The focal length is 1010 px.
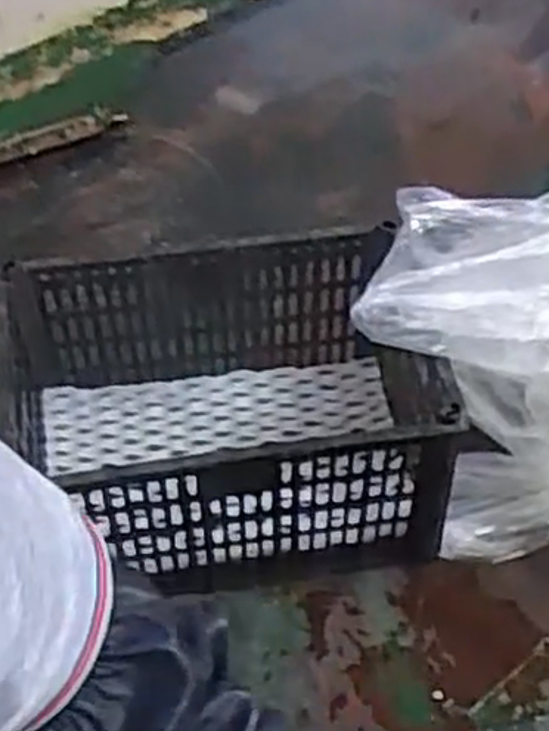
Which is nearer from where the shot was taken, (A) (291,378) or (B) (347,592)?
(B) (347,592)

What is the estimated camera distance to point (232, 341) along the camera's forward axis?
3.988 feet

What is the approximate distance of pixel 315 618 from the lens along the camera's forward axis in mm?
1071

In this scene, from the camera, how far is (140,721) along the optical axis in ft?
1.213

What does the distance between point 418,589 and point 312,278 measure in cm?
36.6

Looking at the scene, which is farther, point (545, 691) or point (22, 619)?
point (545, 691)

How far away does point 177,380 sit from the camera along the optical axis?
1.226m

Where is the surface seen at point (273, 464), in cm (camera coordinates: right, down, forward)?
(0.0, 9.2, 93.0)

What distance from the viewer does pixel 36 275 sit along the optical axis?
1.067 meters

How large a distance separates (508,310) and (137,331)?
42.1cm

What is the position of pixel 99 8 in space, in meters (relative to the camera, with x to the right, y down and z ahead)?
(-0.271, -0.549, 1.665)

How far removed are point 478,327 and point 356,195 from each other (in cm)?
50.2

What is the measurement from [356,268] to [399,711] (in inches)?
19.09

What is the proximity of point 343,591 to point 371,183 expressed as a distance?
674 mm

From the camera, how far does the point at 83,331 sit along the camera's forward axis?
1.136 m

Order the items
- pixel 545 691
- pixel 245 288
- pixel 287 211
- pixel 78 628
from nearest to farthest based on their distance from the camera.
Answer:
pixel 78 628, pixel 545 691, pixel 245 288, pixel 287 211

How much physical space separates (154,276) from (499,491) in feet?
1.482

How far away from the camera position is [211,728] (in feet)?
1.268

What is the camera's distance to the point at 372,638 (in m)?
1.052

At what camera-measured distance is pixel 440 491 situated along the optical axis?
1056mm

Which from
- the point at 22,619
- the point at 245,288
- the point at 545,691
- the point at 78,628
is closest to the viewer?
the point at 22,619

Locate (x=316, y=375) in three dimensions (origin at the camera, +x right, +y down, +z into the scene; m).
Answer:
(0.052, 0.014, 1.240)

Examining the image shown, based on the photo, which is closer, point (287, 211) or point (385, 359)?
point (385, 359)
